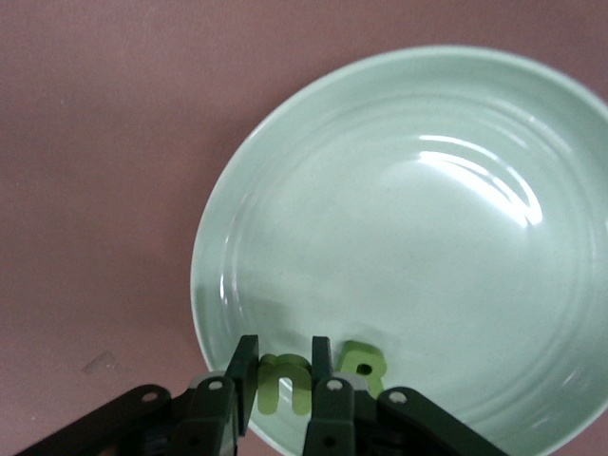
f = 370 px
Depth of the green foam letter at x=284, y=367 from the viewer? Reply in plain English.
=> The depth of the green foam letter at x=284, y=367 is 14.5cm.
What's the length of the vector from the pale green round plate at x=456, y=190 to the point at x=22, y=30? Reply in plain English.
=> From the pale green round plate at x=456, y=190 to the point at x=22, y=30 it is 20.1cm.
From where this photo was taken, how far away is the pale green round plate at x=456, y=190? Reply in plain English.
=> The picture puts the pale green round plate at x=456, y=190 at a depth of 16.6cm.
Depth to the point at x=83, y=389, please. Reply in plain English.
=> The point at x=83, y=389 has a depth from the camera of 19.8cm.
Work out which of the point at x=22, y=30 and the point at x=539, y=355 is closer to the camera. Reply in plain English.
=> The nearer to the camera, of the point at x=22, y=30 and the point at x=539, y=355, is the point at x=22, y=30.
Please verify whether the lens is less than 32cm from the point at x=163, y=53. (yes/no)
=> Yes
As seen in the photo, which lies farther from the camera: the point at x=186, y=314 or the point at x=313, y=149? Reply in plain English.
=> Seen from the camera, of the point at x=186, y=314 and the point at x=313, y=149 the further one is the point at x=186, y=314.
